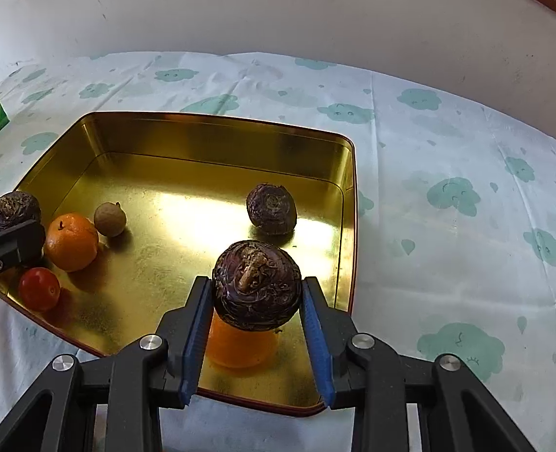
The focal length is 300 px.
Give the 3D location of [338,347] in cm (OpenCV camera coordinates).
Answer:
(1.7, 3.4, 7.8)

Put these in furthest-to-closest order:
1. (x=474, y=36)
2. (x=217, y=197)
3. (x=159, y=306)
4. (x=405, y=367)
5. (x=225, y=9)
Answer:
(x=225, y=9), (x=474, y=36), (x=217, y=197), (x=159, y=306), (x=405, y=367)

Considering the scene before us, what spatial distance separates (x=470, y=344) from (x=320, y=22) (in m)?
0.53

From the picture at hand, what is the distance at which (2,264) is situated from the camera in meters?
0.10

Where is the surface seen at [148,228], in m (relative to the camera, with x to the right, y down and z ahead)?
(-0.096, 0.003, 0.207)

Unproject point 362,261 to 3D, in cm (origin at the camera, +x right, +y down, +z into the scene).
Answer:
(5.8, 2.4, 20.0)

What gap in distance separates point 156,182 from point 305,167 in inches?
4.89

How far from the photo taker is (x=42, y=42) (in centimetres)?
55.7

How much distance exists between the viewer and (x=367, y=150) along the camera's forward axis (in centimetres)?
27.4

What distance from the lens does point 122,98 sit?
32.9 cm

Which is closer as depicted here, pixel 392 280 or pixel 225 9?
pixel 392 280

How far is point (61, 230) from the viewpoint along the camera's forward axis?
0.16 metres

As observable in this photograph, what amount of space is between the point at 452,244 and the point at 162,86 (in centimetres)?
38.1

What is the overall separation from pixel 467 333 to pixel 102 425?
23.3 centimetres

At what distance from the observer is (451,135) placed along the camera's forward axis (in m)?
0.31

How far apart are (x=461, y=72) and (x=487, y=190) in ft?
1.09

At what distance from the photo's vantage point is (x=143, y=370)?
64mm

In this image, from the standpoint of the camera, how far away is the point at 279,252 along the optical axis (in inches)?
4.62

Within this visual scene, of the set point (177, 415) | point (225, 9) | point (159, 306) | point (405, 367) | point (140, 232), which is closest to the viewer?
point (405, 367)

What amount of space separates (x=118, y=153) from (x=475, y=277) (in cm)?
33.1

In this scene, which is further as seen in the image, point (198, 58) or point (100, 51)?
point (100, 51)

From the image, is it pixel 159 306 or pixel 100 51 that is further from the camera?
pixel 100 51

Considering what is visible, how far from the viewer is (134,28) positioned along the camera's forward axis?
514mm
